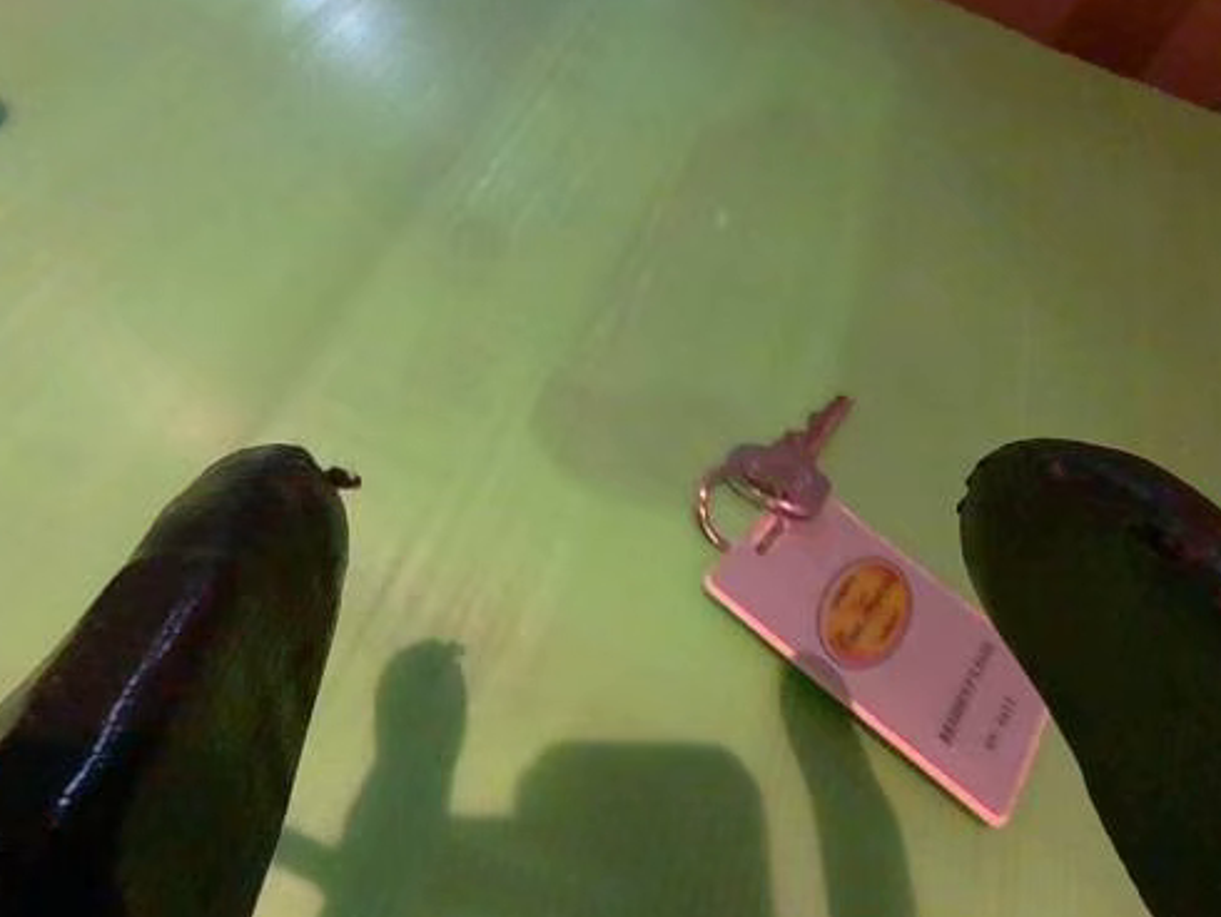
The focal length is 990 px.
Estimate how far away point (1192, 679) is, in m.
0.072
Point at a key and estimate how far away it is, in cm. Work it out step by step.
Pixel: (776, 474)
Edge pixels: (785, 434), (822, 505)
Size in the image = √((822 − 785)² + (505 − 434)²) = 80 px
Physical size ≈ 2.2 cm
Depth = focal length × physical size / size in the image = 990 × 2.2 / 80 = 27.2 cm
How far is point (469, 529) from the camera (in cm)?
22.5
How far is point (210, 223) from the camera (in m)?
0.259
